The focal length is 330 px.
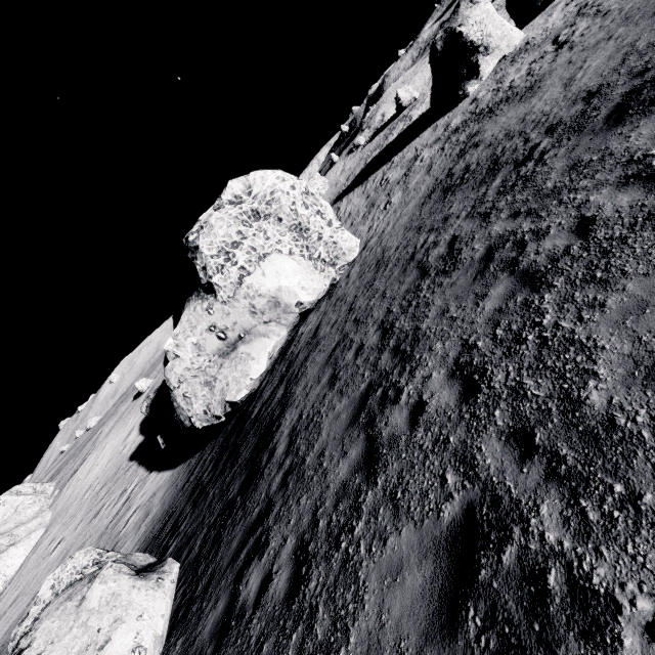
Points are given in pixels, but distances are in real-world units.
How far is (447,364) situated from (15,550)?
53.3 meters

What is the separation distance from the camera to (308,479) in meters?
7.05

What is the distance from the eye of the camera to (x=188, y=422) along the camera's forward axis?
1780 centimetres

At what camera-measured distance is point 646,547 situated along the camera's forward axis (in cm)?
242

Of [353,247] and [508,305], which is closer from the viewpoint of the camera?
[508,305]

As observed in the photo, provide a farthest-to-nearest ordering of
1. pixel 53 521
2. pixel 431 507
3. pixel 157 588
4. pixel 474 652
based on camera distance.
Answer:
pixel 53 521 > pixel 157 588 > pixel 431 507 > pixel 474 652

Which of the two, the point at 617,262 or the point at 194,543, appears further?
the point at 194,543

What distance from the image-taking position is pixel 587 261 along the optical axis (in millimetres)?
4812

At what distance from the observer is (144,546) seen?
16.7 metres

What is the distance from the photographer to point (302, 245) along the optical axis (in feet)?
52.8

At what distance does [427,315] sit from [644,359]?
14.7 ft

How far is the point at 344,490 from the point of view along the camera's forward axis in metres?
5.79

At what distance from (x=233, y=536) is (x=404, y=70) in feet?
287

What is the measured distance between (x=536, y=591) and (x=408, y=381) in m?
3.87

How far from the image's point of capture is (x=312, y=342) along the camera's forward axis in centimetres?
1455

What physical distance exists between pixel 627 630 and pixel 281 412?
10.1 meters

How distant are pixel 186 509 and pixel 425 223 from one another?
15.5 m

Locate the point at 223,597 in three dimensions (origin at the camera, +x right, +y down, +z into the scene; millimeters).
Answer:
(-2122, 5510, 6691)

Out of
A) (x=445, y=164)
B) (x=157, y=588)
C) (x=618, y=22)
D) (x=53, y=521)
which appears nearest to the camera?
(x=157, y=588)

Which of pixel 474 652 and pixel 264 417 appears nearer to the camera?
pixel 474 652

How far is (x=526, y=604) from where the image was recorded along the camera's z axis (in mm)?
2744

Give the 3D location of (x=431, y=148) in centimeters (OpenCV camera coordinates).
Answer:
(653, -1122, 2058)

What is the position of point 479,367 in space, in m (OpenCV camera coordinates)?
(2.38, 0.63, 5.12)
